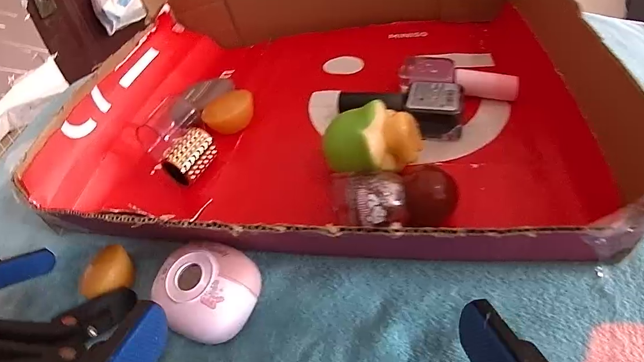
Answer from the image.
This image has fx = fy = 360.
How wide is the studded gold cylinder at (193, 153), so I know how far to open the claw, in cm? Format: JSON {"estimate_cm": 3.6}
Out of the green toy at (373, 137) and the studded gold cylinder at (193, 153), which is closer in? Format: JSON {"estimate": "green toy"}
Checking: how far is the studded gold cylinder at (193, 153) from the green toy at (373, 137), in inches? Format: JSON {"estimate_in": 4.5}
